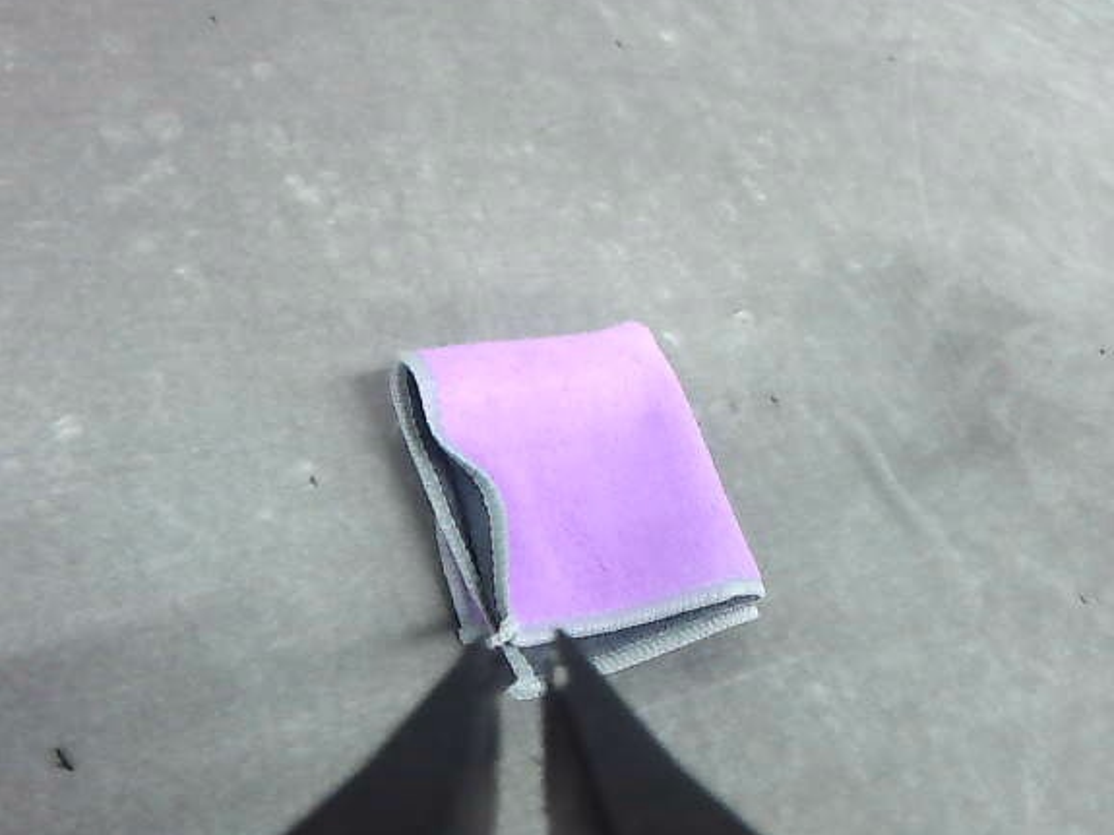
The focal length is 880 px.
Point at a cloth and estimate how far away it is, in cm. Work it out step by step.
Location: (586, 522)
Edge pixels: (527, 339), (628, 664)
Span in pixels = √((628 - 527)² + (664 - 339)²) = 340 px
Real span ≈ 12.5 cm
Distance = focal length · real span / span in pixels = 880 · 12.5 / 340 = 32.4 cm
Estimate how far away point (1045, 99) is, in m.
0.674
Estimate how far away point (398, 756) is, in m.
0.092
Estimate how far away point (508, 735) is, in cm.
29.0
